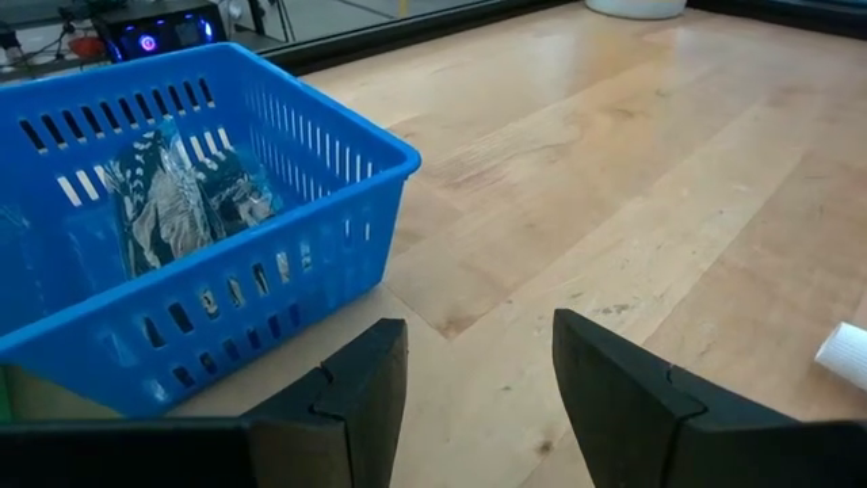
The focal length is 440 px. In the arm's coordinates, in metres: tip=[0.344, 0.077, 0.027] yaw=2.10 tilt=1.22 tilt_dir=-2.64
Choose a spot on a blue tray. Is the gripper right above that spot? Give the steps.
Blue tray: pixel (203, 258)
Going straight down, the gripper lands at: (463, 402)
Error right in the image ≈ -0.068 m
Error up in the image ≈ 0.010 m
Image right, in the arm's axes = (cos(yaw), sin(yaw)) = (cos(2.10), sin(2.10)) = (-0.505, 0.863)
Image up, in the arm's axes = (-sin(yaw), cos(yaw)) = (-0.863, -0.505)
Move = error right * image right + error up * image up = -0.068 * (-0.505, 0.863) + 0.010 * (-0.863, -0.505) = (0.026, -0.064) m
Goal = tip + move = (0.344, 0.077) + (0.026, -0.064) = (0.370, 0.013) m
Distance to move = sqrt(0.026^2 + (-0.064)^2) = 0.069 m
Lined up (within 0.02 m)? 0.069 >= 0.02, so no
